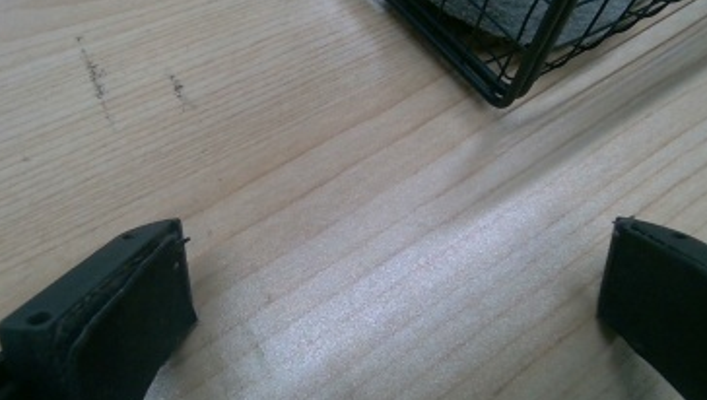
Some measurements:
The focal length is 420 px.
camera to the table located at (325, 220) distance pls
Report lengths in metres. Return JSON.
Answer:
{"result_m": 0.109}
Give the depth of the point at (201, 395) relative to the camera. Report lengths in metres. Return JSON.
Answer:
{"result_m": 0.089}
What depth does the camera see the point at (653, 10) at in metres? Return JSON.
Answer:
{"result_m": 0.139}
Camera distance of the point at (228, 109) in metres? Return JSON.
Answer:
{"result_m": 0.125}
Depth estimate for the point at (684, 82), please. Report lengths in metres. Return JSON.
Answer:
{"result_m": 0.129}
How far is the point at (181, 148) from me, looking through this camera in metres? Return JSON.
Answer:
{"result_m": 0.119}
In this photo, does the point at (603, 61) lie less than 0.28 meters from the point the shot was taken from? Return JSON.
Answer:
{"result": true}
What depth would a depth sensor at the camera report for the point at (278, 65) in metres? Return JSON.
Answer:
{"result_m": 0.133}
